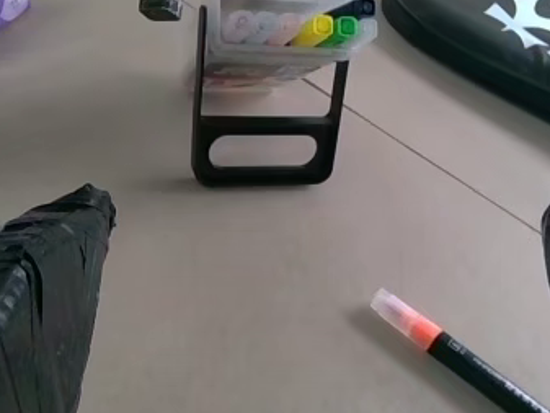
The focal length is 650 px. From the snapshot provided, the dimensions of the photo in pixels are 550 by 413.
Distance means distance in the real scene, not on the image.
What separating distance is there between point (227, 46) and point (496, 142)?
0.221 meters

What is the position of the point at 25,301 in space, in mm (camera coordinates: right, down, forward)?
(-27, 10, 69)

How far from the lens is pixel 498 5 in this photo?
52.9 cm

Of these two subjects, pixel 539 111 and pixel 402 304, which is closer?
pixel 402 304

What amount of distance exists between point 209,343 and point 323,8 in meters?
0.163

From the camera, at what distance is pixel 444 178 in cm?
39.5

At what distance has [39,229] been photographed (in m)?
0.081

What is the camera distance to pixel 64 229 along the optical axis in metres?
0.085

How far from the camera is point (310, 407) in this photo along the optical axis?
0.263 metres

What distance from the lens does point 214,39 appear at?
30.6 centimetres

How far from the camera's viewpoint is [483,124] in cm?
45.1

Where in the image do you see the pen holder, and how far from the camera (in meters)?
[283, 35], 0.304 meters

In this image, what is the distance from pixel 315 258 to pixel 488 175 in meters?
0.151

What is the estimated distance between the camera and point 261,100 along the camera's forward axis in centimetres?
40.8

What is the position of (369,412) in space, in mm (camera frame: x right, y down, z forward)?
(38, 83, 267)

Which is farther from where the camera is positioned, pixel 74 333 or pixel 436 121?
pixel 436 121

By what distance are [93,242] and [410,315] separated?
0.753 feet

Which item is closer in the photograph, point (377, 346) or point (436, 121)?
point (377, 346)
